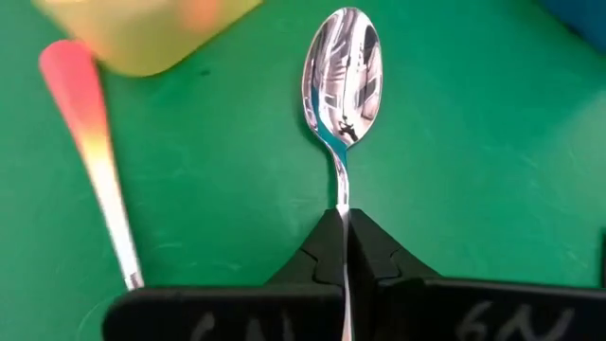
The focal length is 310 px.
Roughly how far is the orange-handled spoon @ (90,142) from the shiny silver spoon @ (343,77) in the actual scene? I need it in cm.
9.8
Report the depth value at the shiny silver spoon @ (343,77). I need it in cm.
12.0
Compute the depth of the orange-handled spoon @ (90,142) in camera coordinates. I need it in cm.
11.3
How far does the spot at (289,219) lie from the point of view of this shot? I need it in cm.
11.3
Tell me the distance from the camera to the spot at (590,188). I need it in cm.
13.0
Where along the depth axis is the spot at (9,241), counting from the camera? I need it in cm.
10.2
